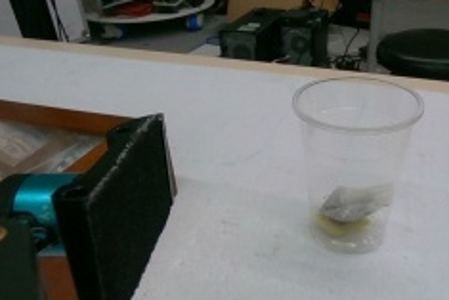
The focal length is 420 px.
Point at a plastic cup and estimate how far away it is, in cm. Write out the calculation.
Position in the image: (358, 111)
Endpoints: (316, 240), (366, 78)
Size in pixels = √((366 − 316)² + (240 − 78)²) = 170 px
Actual size ≈ 10.6 cm
Depth = focal length × actual size ÷ size in pixels = 420 × 10.6 ÷ 170 = 26.2 cm
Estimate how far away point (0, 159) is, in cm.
26.9
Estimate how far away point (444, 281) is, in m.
0.238
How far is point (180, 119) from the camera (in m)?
0.415
